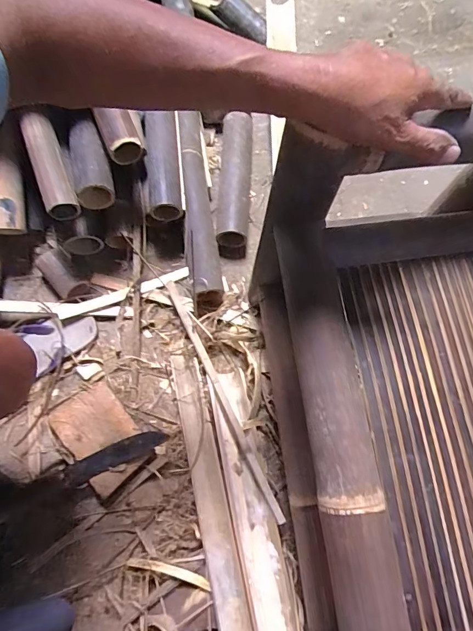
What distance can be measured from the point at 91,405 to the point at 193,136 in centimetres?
58.2

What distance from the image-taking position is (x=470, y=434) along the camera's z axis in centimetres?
45.2

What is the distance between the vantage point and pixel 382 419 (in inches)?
17.63

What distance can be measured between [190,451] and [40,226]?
20.66 inches

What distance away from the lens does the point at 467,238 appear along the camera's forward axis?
1.637 feet

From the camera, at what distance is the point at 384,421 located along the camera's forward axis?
448 mm

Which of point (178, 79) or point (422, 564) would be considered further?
point (422, 564)

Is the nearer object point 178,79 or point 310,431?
point 178,79

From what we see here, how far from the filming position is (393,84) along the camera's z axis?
305 millimetres

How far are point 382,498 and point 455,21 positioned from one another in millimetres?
1292

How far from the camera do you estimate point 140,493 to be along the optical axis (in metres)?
0.699

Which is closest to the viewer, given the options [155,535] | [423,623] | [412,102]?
[412,102]

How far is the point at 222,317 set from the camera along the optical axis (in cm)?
79.1

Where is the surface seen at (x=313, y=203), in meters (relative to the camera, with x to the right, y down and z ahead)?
(0.089, -0.129, 0.461)

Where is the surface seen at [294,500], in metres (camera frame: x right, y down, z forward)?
(0.087, 0.276, 0.599)

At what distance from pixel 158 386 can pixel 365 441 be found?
0.442 metres

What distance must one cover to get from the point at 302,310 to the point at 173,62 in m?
0.283

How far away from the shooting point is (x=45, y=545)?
2.144 feet

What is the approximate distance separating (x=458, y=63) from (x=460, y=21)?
149 millimetres

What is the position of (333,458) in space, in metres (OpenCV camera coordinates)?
(0.101, 0.149, 0.418)

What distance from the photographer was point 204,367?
0.729m

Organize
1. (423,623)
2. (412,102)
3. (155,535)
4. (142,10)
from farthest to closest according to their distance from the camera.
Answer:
(155,535), (423,623), (412,102), (142,10)

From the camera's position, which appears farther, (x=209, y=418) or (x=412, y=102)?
(x=209, y=418)
